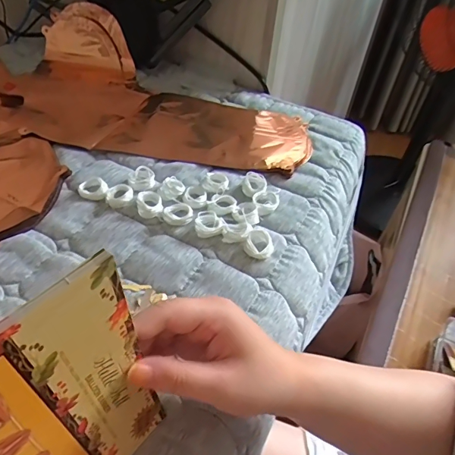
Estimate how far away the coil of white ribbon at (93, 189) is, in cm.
46.6
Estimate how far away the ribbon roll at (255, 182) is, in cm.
48.1
